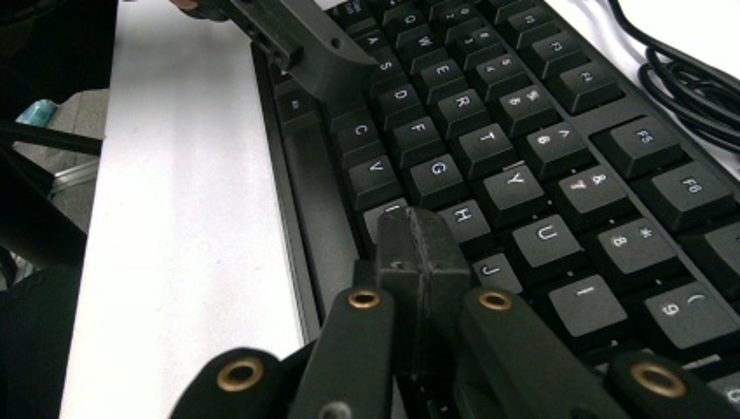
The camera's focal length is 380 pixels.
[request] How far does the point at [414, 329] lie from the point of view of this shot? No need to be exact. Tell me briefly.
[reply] The distance between the lens and the point at [414, 329] is 0.07 meters.
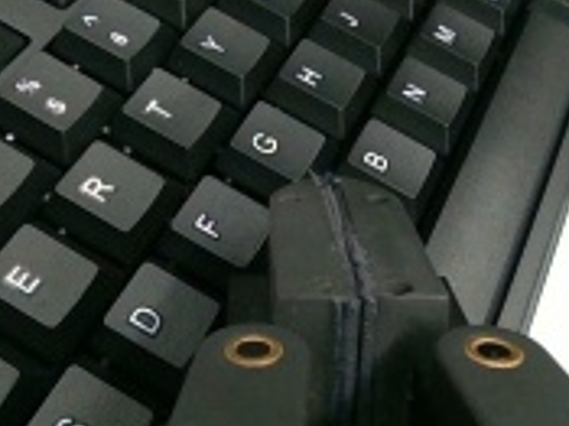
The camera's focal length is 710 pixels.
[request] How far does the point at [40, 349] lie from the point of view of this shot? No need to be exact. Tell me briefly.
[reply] The distance between the lens and the point at [40, 349] is 0.10 meters.
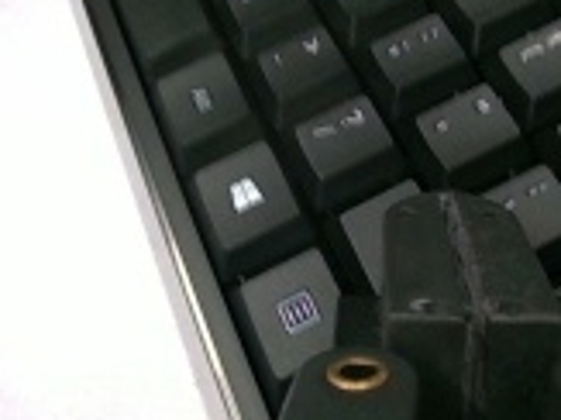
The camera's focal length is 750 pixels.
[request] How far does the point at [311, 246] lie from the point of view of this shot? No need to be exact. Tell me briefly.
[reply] The distance between the lens and the point at [311, 246] is 0.12 meters.
